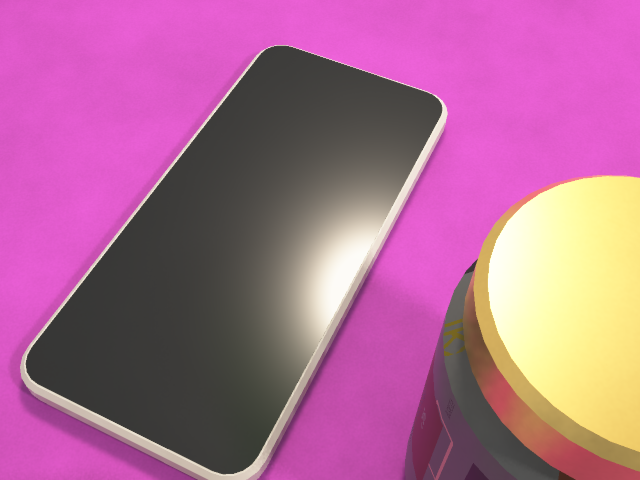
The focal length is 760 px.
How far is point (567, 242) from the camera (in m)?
0.13
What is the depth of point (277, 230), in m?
0.24
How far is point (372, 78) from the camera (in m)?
0.28
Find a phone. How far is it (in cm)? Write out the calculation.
Location: (239, 266)
Edges: (144, 199), (350, 306)
Size in the image = sqrt((350 - 144)^2 + (306 - 199)^2) = 232 px
True size ≈ 7.5 cm
Distance = focal length * true size / size in the image = 760 * 7.5 / 232 = 24.6 cm
